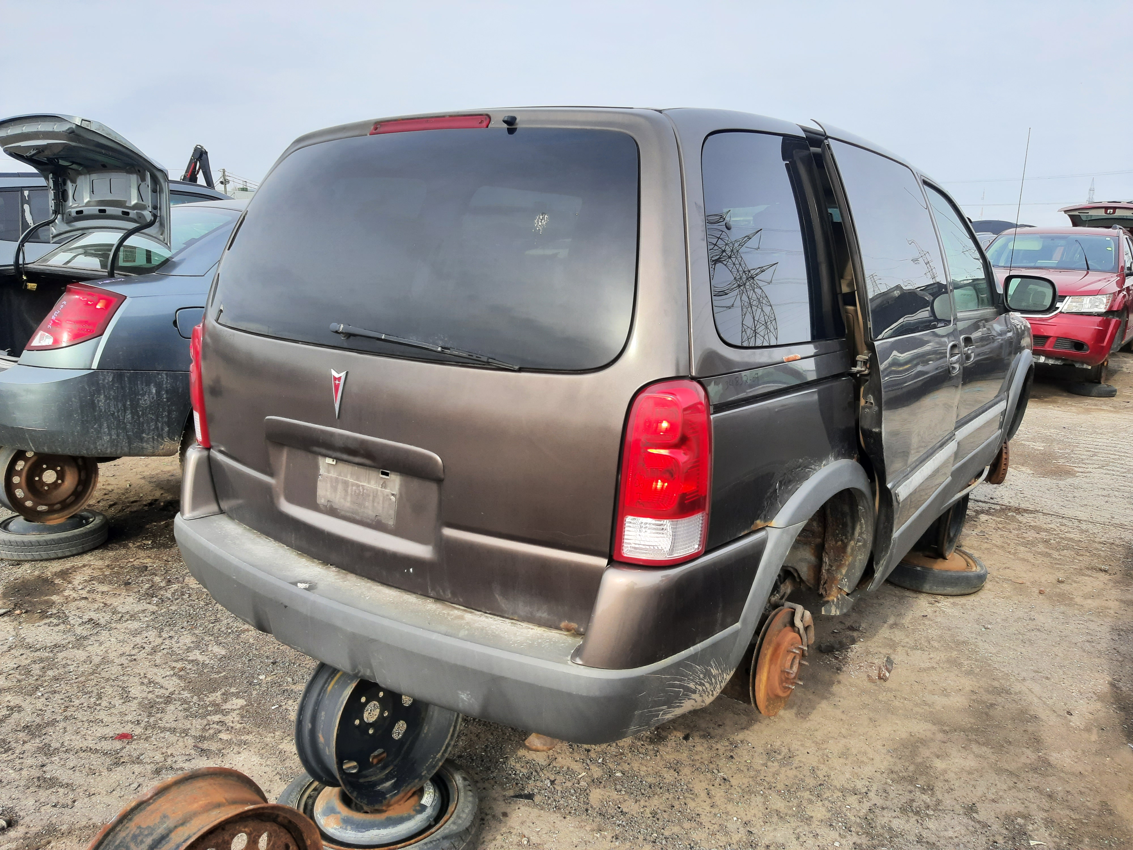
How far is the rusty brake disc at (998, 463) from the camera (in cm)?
462.0
